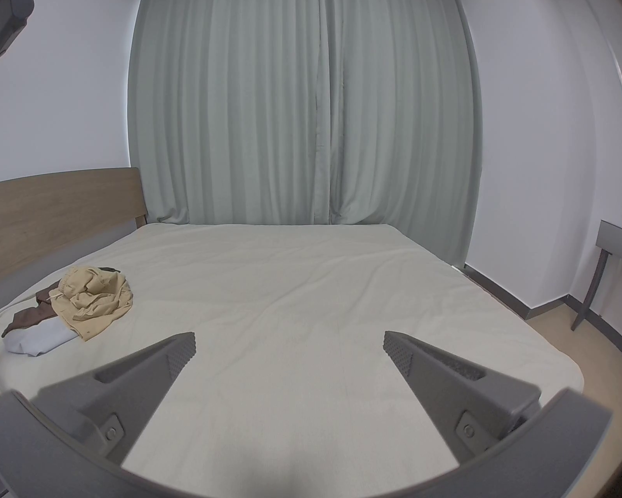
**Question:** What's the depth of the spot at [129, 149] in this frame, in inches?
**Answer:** 42.5

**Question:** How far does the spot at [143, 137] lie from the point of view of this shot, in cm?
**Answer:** 106.5

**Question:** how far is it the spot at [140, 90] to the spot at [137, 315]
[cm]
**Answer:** 165.0

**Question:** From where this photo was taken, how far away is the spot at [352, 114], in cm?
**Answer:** 119.6

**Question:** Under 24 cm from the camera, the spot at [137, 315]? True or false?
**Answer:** False

